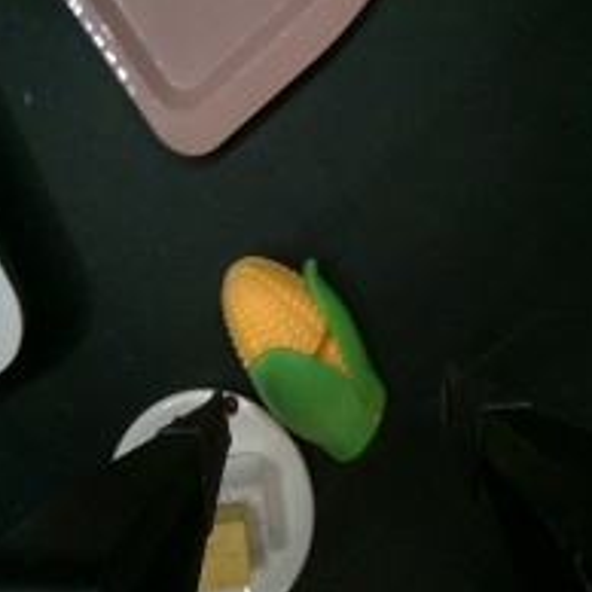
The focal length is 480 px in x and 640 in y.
**Question:** Estimate how far from the lens the spot at (340, 132) is.
**Answer:** 23.3 centimeters

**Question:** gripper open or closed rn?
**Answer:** It's open, with the fingers spread apart.

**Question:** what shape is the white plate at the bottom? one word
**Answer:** round

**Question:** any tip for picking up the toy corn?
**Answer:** grip gently across its narrow middle

**Question:** What is the distance between the camera and the pink cutting board located at (218, 38)?
**Answer:** 22.0 centimeters

**Question:** the depth at the spot at (83, 276)?
**Answer:** 24.8 centimeters

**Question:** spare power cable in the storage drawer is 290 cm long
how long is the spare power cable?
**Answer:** The spare power cable is 290 cm long.

